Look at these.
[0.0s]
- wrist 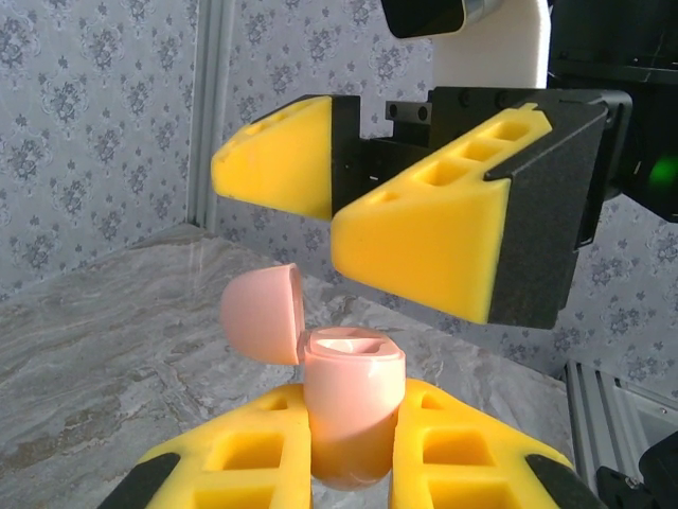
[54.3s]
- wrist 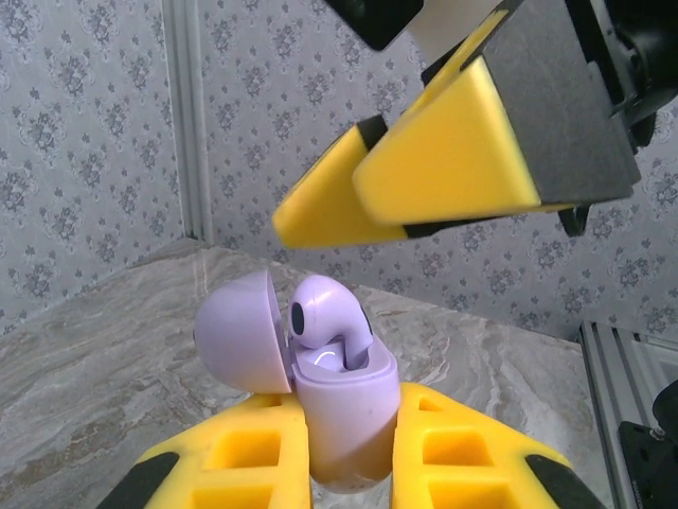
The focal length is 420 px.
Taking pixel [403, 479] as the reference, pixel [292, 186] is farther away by 69.7 cm.
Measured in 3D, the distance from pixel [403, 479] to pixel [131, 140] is 74.1 cm.
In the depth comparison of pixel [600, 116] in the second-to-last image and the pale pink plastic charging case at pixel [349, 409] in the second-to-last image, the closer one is the pale pink plastic charging case at pixel [349, 409] in the second-to-last image.
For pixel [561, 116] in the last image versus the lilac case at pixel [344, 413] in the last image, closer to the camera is the lilac case at pixel [344, 413] in the last image.
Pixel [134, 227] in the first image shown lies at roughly 71.0 cm from the camera.
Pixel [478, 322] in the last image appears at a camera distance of 63.0 cm.
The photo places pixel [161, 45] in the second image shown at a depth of 68.5 cm.
